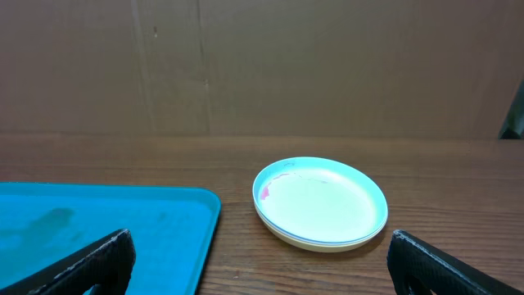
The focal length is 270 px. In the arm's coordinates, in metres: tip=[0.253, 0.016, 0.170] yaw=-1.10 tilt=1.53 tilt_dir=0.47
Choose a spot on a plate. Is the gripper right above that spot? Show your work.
Plate: pixel (321, 204)
Going straight down, the gripper lands: below the image
Gap right in the image: about 0.086 m
Gap up in the image: about 0.241 m
Image right, in the arm's axes = (cos(yaw), sin(yaw)) = (cos(-1.10), sin(-1.10)) = (0.454, -0.891)
Image up, in the arm's axes = (-sin(yaw), cos(yaw)) = (0.891, 0.454)
Move = gap right * image right + gap up * image up = 0.086 * (0.454, -0.891) + 0.241 * (0.891, 0.454) = (0.254, 0.033) m
New position = tip + move = (0.253, 0.016) + (0.254, 0.033) = (0.507, 0.049) m
Length of the move = sqrt(0.254^2 + 0.033^2) = 0.256 m
Lined up (within 0.02 m)? 0.256 >= 0.02, so no
